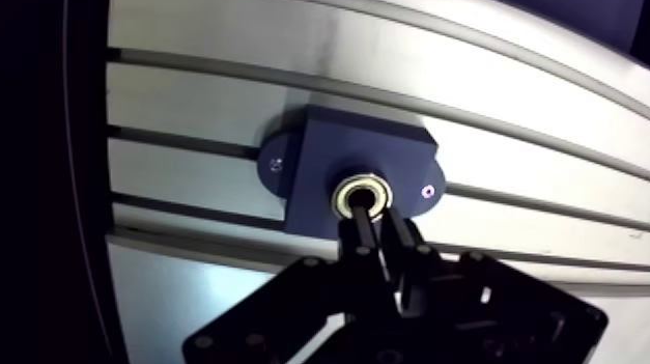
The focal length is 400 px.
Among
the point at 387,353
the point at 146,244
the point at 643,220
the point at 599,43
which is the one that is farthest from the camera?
the point at 643,220

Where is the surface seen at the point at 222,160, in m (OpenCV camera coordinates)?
(-0.063, -0.013, 0.240)

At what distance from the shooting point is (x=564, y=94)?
0.229m

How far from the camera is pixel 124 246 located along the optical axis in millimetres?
254

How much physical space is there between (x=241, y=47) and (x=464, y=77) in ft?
0.429

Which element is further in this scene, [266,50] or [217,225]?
[217,225]

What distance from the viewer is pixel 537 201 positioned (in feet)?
0.915

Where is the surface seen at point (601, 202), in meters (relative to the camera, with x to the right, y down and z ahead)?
(0.234, 0.017, 0.276)

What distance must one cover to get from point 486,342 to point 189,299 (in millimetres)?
249

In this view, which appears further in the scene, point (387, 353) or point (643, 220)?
point (643, 220)

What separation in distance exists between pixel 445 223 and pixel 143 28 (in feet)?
0.766

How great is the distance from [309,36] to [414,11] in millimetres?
62

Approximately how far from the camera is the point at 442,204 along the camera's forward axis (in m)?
0.266

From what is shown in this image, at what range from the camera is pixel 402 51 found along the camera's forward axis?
8.37 inches

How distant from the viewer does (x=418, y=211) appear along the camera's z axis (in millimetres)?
254

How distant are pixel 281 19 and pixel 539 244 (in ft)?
0.854

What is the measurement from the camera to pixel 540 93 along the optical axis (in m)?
0.228

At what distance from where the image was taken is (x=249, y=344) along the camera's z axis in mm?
94

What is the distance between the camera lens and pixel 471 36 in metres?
0.215

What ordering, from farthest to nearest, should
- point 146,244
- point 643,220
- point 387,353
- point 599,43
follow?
point 643,220
point 146,244
point 599,43
point 387,353

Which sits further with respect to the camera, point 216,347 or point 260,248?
point 260,248

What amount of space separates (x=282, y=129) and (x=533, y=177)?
0.180 m

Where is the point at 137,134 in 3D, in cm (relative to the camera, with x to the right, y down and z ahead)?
(-11.9, -3.1, 23.2)
